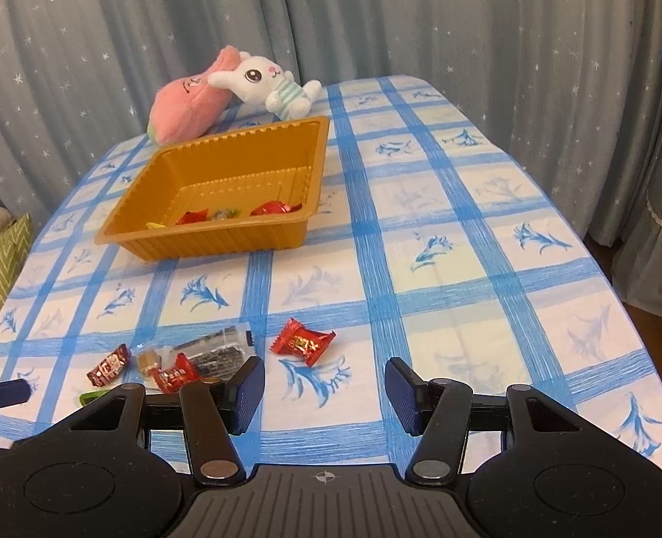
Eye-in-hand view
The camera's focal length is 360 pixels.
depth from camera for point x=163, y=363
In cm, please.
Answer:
29.0 cm.
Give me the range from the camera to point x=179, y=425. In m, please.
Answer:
0.082 m.
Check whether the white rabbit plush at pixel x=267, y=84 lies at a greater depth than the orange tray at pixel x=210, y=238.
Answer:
Yes.
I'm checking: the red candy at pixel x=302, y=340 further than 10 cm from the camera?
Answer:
Yes.
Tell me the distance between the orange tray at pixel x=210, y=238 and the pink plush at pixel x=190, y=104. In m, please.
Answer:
0.373 m.
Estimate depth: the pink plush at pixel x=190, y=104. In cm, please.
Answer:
58.8 cm.
